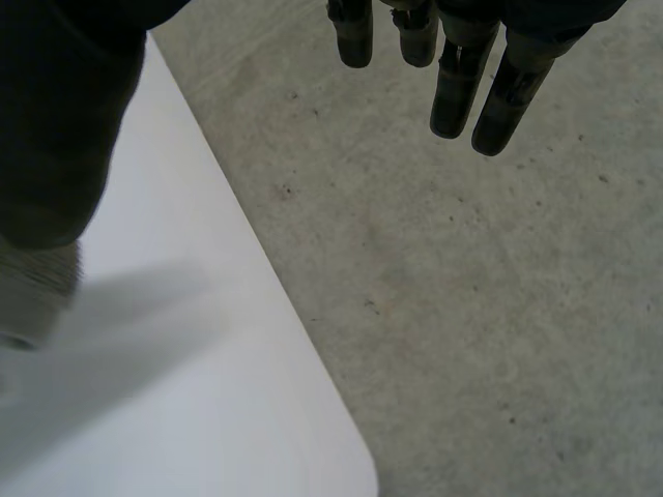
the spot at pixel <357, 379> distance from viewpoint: 0.605 m.
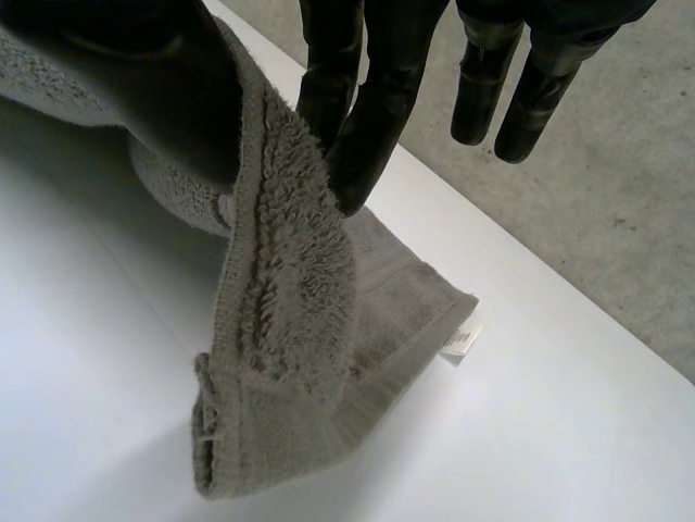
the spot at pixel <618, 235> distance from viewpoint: 0.574 m.
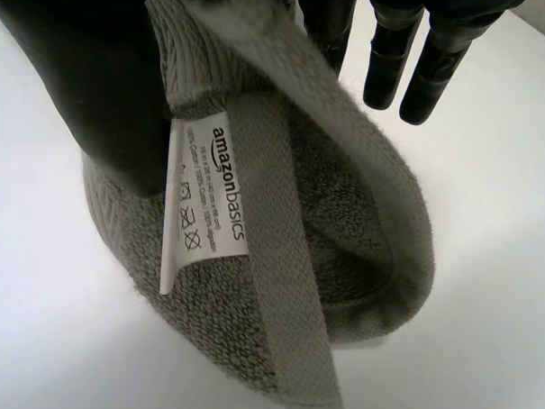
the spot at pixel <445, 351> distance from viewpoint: 0.239 m.
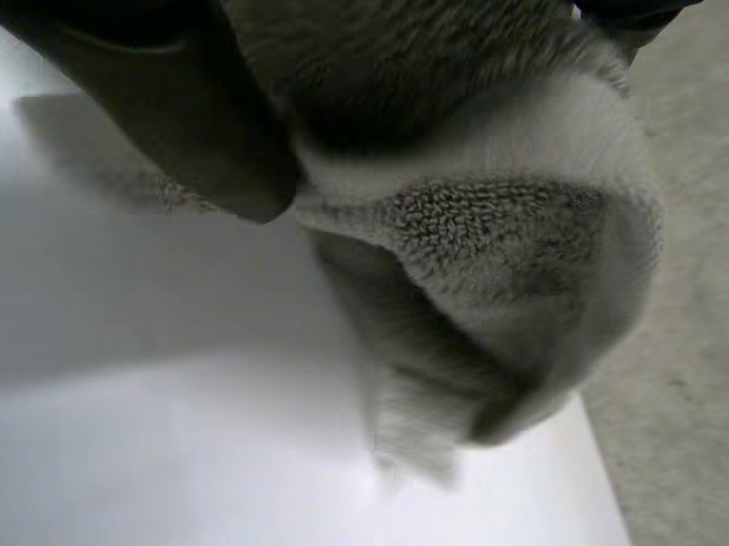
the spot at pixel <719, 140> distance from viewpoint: 0.506 m.
